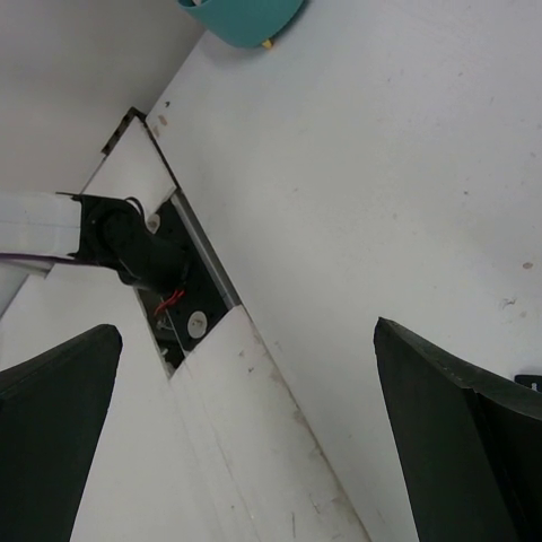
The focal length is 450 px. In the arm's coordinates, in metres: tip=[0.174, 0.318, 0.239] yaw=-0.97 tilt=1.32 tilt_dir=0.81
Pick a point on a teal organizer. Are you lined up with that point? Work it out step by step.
Teal organizer: pixel (243, 23)
Going straight down, the gripper lands at: (458, 389)
Offset right in the image ≈ -0.133 m
Offset up in the image ≈ 0.384 m
Image right, in the arm's axes = (cos(yaw), sin(yaw)) = (cos(-0.97), sin(-0.97)) = (0.565, -0.825)
Image up, in the arm's axes = (-sin(yaw), cos(yaw)) = (0.825, 0.565)
Move = offset right · image right + offset up · image up = -0.133 · (0.565, -0.825) + 0.384 · (0.825, 0.565) = (0.242, 0.327) m
Target = tip + move = (0.174, 0.318) + (0.242, 0.327) = (0.416, 0.645) m
Distance to move = √(0.242² + 0.327²) = 0.407 m
Lined up (within 0.02 m)? 0.407 ≥ 0.02, so no
